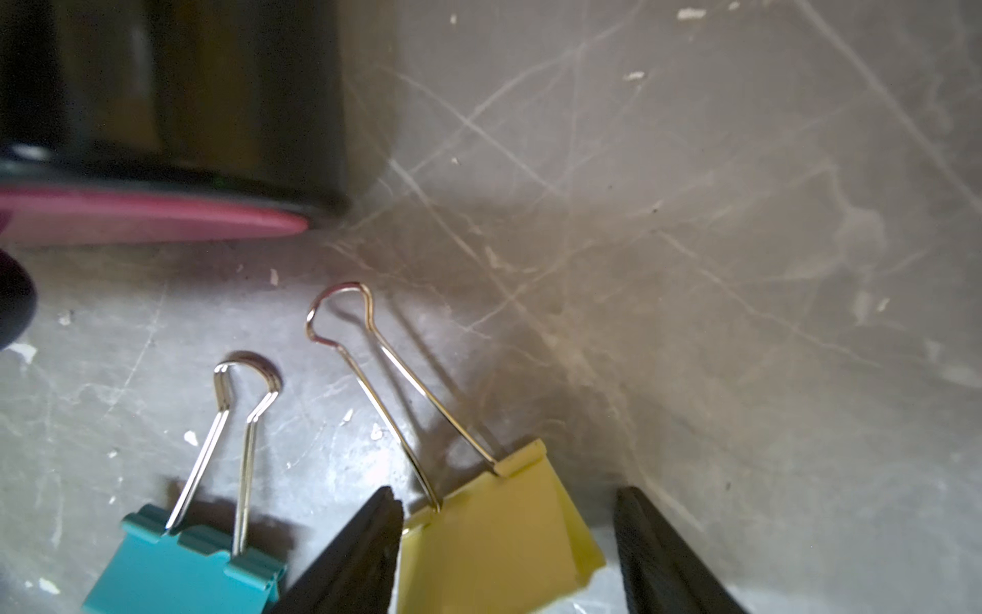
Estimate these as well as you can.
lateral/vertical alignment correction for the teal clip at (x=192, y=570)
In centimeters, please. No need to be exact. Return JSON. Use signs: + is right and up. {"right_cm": -9, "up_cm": -3}
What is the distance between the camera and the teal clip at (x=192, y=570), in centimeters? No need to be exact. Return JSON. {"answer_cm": 11}
